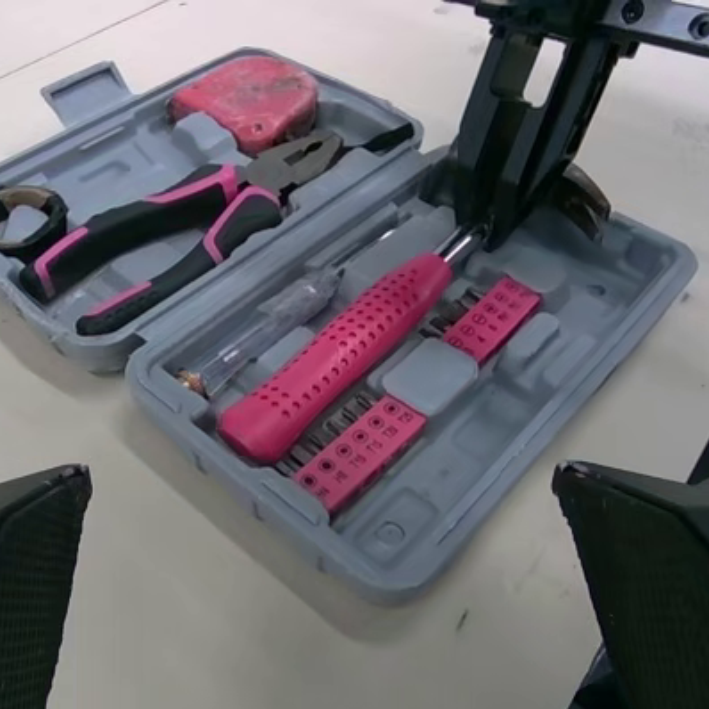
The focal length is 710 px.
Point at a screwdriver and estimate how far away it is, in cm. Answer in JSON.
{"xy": [262, 426], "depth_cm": 21.7}
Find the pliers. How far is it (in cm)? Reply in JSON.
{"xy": [234, 203], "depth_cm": 28.5}
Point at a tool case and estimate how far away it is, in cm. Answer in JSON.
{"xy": [376, 212], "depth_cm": 28.9}
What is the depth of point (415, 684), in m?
0.183
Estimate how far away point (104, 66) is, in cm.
32.8
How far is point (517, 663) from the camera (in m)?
0.187
